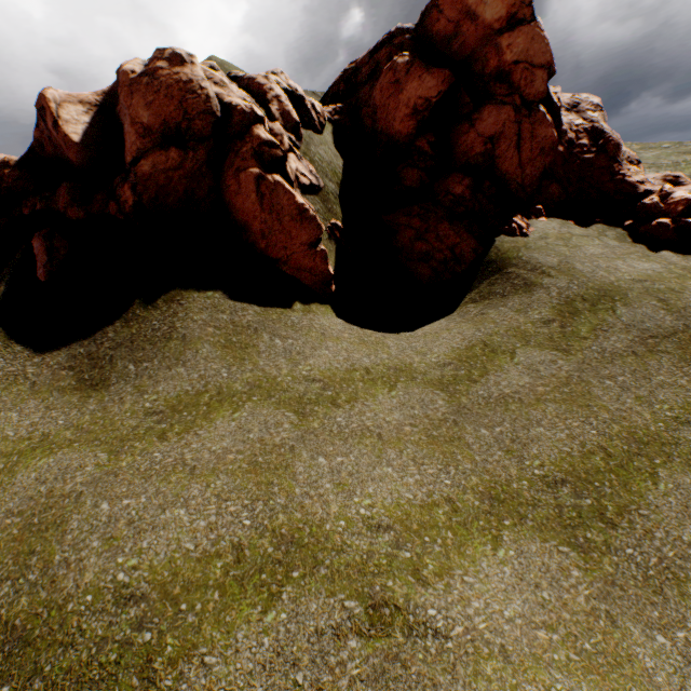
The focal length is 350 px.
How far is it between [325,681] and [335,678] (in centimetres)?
10

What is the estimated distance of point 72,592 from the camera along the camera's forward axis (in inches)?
159

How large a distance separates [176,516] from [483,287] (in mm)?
9735

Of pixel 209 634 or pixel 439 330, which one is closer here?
pixel 209 634

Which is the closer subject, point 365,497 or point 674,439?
point 365,497

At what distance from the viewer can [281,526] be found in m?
4.66

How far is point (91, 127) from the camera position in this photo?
9523mm

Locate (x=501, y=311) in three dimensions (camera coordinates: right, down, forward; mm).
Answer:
(4212, -918, 9328)

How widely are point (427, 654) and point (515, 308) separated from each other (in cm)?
787

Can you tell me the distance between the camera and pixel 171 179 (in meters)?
8.63

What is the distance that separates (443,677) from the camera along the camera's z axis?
3535 mm

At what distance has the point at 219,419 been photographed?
617 centimetres

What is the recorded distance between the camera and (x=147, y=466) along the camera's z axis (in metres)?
5.34

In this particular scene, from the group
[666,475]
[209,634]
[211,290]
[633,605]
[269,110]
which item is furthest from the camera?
[269,110]

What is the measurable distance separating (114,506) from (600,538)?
271 inches

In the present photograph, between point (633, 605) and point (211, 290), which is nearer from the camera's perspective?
point (633, 605)

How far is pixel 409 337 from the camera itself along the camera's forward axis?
30.6 ft

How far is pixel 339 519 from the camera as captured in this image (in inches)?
189

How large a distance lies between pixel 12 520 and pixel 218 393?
10.7ft

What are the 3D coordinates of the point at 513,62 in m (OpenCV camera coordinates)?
(5.51, -9.31, 11.34)

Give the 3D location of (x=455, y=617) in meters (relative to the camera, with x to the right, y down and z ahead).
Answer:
(1.26, 3.11, 3.96)

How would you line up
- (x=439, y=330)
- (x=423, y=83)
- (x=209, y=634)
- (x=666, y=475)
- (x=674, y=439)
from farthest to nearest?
(x=423, y=83), (x=439, y=330), (x=674, y=439), (x=666, y=475), (x=209, y=634)

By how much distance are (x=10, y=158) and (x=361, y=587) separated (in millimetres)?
13961
